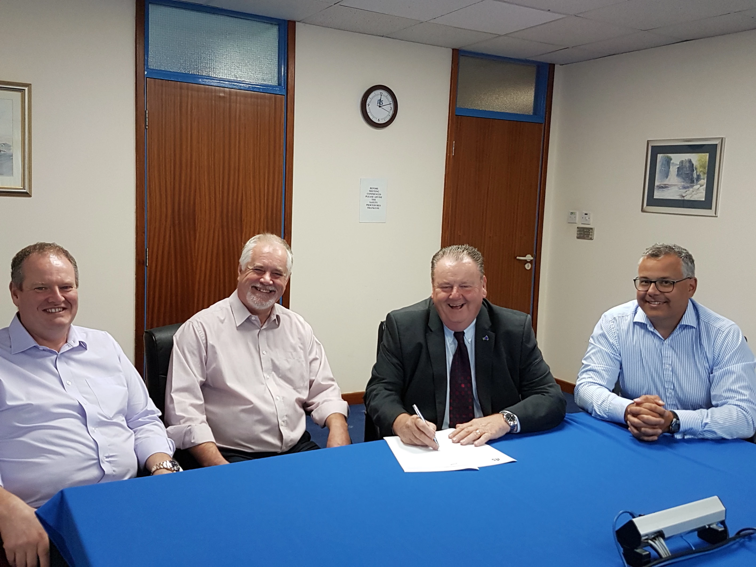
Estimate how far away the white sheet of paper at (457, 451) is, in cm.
185.3
